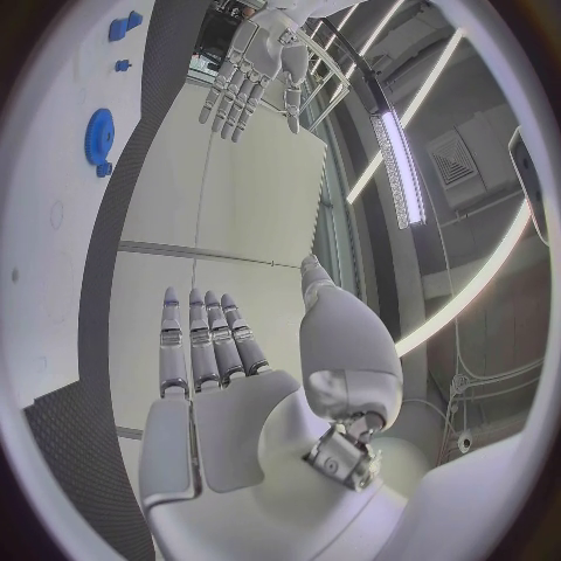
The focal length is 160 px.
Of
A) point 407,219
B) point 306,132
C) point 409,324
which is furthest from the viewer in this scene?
point 409,324

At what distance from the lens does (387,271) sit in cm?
192.3

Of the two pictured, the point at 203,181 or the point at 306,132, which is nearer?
the point at 203,181

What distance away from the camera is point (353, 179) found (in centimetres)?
209.2

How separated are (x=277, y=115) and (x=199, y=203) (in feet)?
2.42

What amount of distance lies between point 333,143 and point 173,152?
225.8cm

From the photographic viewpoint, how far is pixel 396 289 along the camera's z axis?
1825mm

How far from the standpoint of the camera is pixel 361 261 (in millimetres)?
2052

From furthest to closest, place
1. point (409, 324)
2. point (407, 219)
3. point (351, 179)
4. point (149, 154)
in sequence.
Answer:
point (351, 179) > point (409, 324) > point (149, 154) > point (407, 219)

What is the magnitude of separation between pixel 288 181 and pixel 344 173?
146.5cm

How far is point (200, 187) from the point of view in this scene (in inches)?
31.99

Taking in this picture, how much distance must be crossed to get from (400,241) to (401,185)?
69.88 inches

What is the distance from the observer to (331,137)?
1.98 metres

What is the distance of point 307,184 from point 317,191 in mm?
118

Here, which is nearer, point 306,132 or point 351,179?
point 306,132

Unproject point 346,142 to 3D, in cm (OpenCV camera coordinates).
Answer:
(115.1, -181.0, 203.8)

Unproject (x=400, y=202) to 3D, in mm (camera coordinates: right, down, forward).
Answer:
(463, -231, 450)

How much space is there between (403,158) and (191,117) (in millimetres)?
1084

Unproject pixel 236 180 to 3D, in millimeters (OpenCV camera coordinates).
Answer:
(-245, -496, 886)

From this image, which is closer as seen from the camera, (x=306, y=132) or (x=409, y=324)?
(x=306, y=132)

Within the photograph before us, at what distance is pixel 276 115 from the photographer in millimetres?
871

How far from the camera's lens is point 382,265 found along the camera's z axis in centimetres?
197.6

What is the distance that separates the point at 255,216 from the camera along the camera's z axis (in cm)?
101.5
